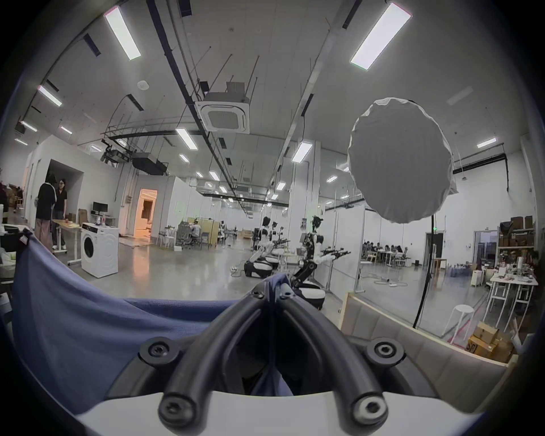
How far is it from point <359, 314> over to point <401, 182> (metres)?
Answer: Approximately 0.858 metres
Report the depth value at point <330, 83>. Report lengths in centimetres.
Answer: Approximately 332.1 centimetres
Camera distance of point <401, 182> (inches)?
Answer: Approximately 31.0 inches
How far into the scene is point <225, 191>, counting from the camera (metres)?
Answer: Approximately 8.071 metres
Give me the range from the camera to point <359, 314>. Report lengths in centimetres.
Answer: Approximately 77.4 centimetres
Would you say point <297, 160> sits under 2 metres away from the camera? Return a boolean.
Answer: False
